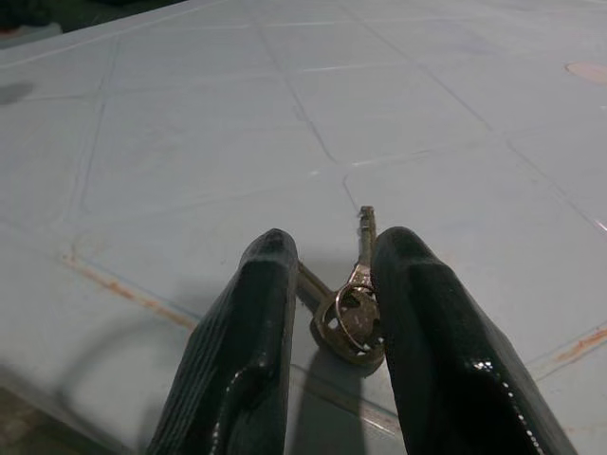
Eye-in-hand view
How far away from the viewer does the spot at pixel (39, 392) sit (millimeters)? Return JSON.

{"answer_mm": 107}

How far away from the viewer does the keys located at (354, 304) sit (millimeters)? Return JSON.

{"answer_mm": 119}

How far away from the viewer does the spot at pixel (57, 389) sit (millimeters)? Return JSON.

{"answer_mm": 107}

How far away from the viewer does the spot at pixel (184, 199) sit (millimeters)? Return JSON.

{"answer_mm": 166}

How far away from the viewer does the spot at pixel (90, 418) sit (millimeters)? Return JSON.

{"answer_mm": 103}

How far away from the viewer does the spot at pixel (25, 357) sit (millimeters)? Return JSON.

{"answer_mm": 113}

